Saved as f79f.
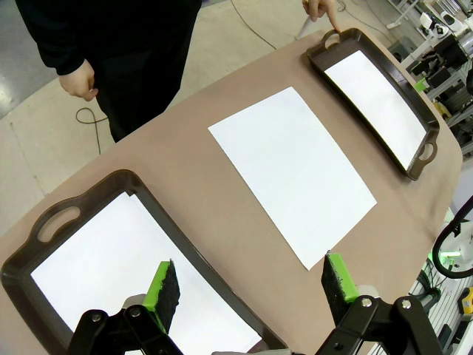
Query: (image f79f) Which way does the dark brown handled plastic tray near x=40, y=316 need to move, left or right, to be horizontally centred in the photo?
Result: right
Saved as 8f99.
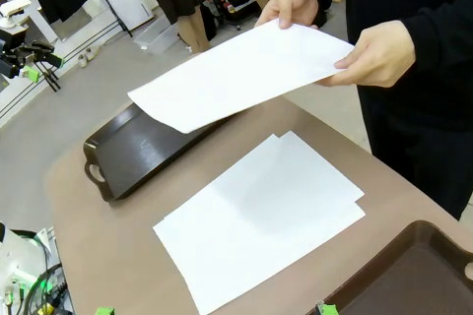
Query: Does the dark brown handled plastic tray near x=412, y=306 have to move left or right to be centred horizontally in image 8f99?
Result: left
